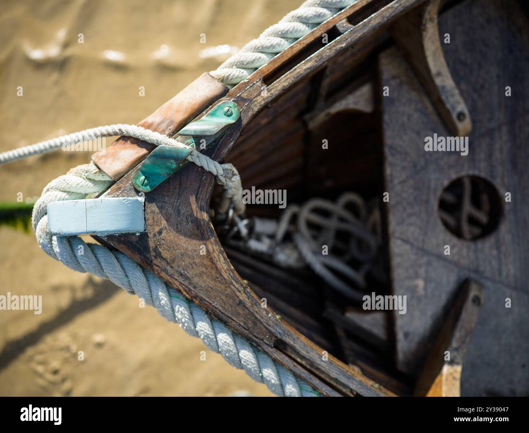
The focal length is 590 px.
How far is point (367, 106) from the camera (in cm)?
86.9
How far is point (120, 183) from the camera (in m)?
0.64
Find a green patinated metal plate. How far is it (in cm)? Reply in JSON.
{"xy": [190, 140], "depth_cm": 63.8}
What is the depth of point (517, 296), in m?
0.85
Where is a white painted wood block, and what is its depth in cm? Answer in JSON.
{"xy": [96, 216], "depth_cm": 61.9}
